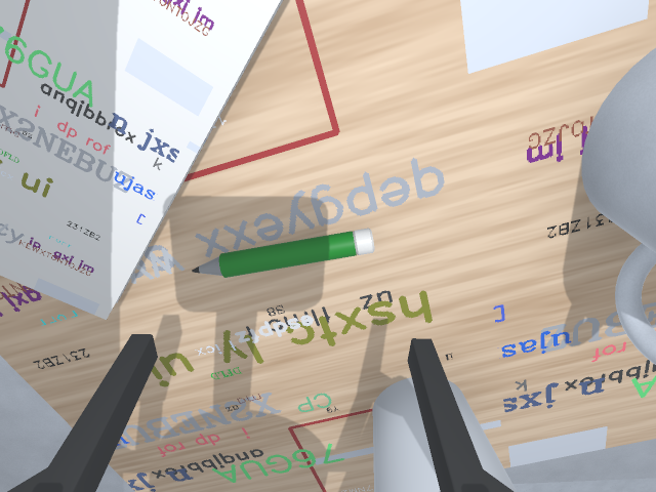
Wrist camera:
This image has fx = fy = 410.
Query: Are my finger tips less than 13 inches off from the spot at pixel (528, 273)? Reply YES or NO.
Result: YES
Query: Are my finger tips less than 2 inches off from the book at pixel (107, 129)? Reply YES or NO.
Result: NO
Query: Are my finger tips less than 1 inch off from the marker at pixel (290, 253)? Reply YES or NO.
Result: NO
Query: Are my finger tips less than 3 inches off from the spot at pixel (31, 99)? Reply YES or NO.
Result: NO
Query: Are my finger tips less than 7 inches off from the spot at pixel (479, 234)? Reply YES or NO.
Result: YES
